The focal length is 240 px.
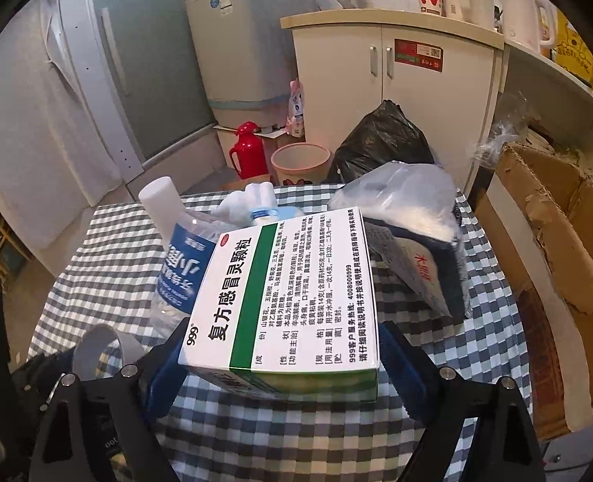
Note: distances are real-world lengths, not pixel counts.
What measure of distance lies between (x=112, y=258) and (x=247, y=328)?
11.05 inches

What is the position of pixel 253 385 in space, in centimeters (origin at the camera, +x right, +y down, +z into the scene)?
(-1.8, 6.1, 8.9)

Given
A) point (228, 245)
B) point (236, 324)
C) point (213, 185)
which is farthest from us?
point (213, 185)

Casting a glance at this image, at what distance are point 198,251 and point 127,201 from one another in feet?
3.907

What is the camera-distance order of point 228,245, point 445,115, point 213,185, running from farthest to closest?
point 213,185, point 445,115, point 228,245

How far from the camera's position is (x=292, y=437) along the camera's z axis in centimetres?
12.2

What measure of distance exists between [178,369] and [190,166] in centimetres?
137.2

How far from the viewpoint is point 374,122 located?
0.642m

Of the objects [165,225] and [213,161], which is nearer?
[165,225]

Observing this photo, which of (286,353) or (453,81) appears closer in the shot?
(286,353)

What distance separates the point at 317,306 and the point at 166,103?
4.302 feet

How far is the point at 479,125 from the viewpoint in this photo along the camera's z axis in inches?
18.99

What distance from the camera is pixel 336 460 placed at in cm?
10.7

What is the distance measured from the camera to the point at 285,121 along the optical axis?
3.268ft

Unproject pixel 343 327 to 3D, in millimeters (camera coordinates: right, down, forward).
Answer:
(16, 28, 75)

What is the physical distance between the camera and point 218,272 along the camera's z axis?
11.3cm

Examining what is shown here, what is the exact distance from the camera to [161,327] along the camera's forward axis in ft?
0.468

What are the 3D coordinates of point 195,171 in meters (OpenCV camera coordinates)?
(-0.575, -0.410, 1.283)

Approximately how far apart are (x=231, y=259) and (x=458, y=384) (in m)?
0.113

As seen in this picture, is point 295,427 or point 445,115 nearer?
point 295,427

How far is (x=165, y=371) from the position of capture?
0.072 metres

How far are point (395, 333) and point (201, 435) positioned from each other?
0.152 metres

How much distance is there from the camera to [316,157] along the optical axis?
3.184 feet
